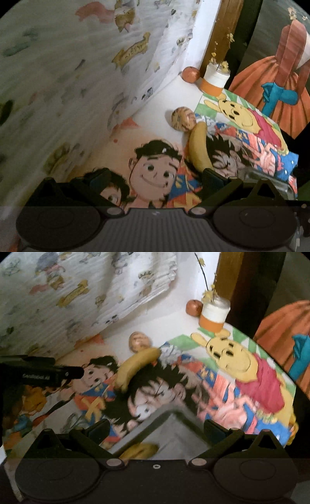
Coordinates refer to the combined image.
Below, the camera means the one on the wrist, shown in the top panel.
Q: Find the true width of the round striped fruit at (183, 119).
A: 5.1 centimetres
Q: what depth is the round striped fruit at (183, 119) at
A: 28.0 centimetres
